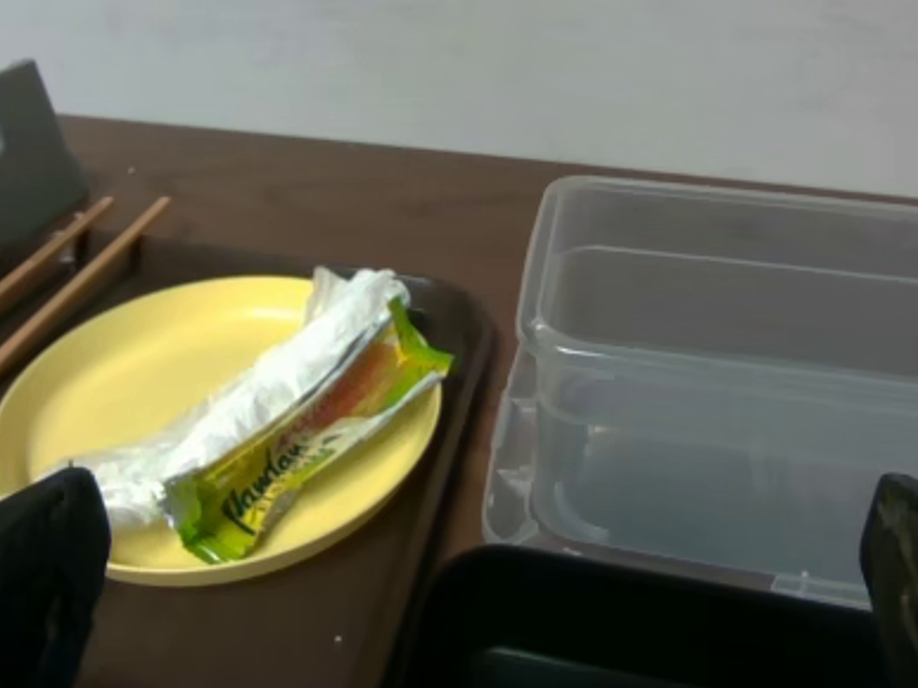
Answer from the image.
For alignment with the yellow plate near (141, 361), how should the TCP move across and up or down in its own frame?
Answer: left 163 mm / down 128 mm
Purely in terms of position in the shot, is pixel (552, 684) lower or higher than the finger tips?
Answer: lower
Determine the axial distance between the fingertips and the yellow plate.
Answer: 245 mm
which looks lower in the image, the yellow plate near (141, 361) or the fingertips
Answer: the fingertips
